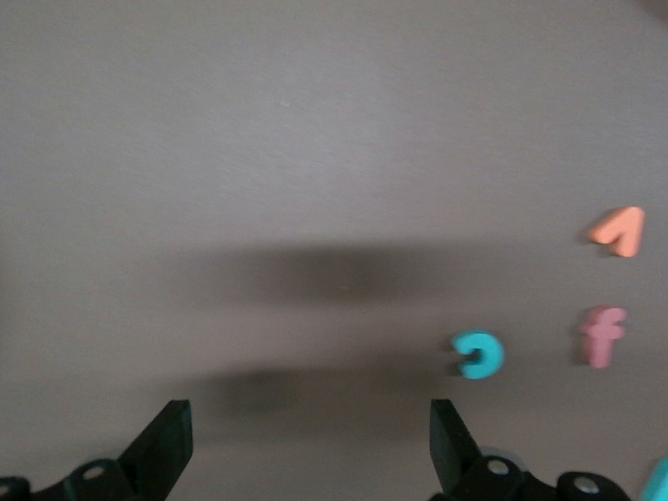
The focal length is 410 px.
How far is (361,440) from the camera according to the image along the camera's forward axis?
219mm

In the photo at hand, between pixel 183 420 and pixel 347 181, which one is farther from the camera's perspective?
pixel 347 181

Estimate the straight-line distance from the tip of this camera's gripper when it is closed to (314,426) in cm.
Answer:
6.0

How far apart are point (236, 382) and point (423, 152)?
0.15 meters

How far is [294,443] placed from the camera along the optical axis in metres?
0.22

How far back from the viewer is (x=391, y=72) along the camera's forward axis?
0.20 meters

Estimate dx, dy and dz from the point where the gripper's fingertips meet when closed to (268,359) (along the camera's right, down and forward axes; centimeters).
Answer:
(-2.5, -0.8, 4.7)

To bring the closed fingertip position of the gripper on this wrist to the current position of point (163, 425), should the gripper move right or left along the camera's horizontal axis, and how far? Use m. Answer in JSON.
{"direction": "left", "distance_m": 0.045}

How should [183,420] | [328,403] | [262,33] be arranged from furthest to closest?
[328,403] → [262,33] → [183,420]

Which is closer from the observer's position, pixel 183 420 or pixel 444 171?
pixel 183 420

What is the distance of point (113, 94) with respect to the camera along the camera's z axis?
0.626 ft

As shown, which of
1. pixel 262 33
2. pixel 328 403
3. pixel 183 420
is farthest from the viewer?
pixel 328 403

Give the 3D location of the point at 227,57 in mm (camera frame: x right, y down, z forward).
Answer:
(-52, -94, 191)

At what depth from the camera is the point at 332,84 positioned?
0.19 meters

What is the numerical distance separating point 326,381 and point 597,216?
0.544 feet

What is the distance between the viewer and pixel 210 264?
0.666 ft

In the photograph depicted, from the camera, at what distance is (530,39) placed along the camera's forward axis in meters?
0.20

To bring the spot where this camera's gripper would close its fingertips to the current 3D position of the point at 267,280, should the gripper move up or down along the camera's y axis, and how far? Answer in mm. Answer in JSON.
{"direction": "up", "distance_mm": 49}

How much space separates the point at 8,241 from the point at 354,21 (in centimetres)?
20.0

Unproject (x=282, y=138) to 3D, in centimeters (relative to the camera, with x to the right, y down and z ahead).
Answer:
(-2.7, -5.7, 19.7)

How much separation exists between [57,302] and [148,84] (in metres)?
0.12

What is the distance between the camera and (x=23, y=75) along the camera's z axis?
7.41 inches

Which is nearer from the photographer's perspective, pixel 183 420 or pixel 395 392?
pixel 183 420

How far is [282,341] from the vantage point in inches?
8.26

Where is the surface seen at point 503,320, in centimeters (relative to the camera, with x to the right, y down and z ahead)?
(8.8, 3.5, 21.4)

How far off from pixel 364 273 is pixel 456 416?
90 mm

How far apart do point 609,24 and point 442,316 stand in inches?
6.50
